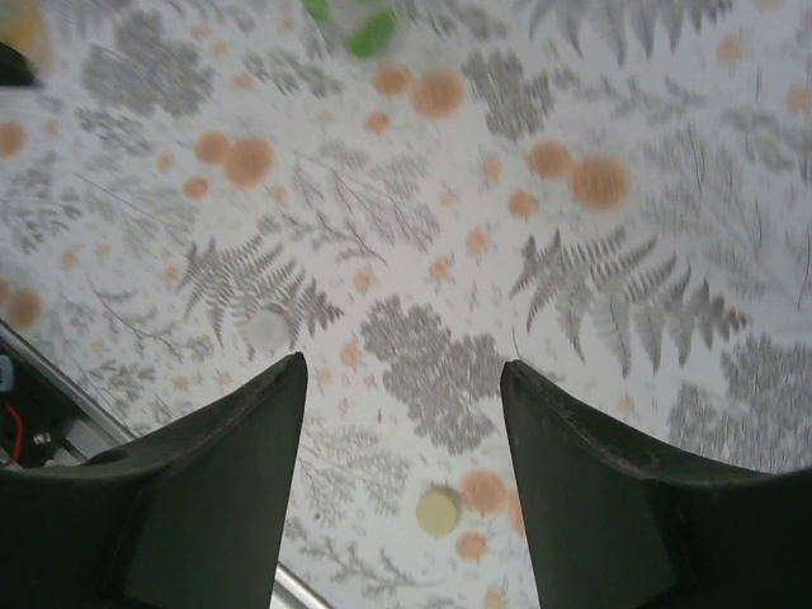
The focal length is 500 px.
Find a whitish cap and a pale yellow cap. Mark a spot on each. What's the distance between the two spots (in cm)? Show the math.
Whitish cap: pixel (267, 331), depth ~ 41.2 cm
Pale yellow cap: pixel (438, 510), depth ~ 36.1 cm
Gap in the image plane ~ 18.8 cm
Depth gap = 41.2 - 36.1 = 5.1 cm
Distance = sqrt(gap in the image plane**2 + depth gap**2) = sqrt(18.8**2 + 5.1**2) = 19.5 cm
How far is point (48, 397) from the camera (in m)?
0.448
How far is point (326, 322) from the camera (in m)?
0.400
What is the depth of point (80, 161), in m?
0.483
